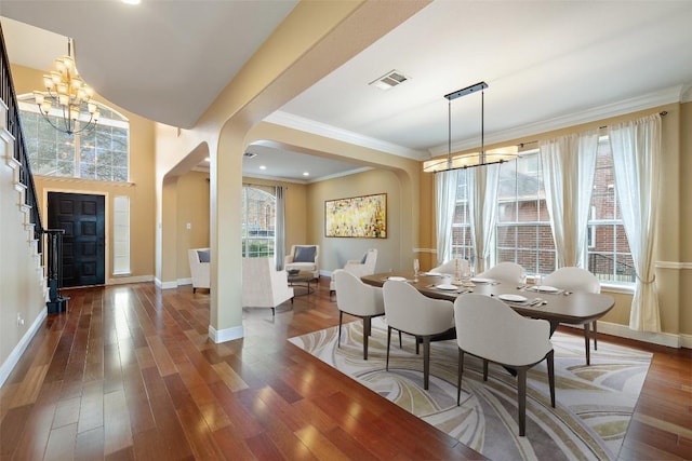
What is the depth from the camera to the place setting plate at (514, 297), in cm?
239.2
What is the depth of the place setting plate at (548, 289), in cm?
275.0
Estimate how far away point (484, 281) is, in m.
3.221
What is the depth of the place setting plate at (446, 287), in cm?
284.1
